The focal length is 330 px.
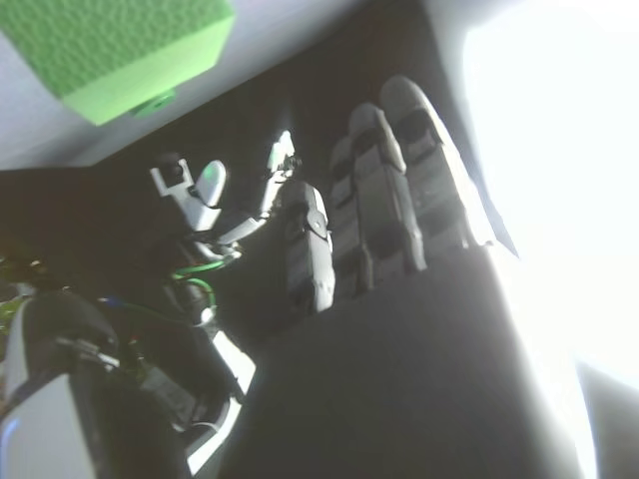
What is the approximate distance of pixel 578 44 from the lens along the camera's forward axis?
1.267ft

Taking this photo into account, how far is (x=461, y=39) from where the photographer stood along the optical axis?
0.52 m

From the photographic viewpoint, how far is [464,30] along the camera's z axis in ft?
1.65

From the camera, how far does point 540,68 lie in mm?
443

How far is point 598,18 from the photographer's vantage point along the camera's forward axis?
13.85 inches

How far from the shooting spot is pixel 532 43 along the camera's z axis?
16.94 inches

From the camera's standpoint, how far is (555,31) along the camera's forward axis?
398mm

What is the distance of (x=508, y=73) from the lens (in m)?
0.49
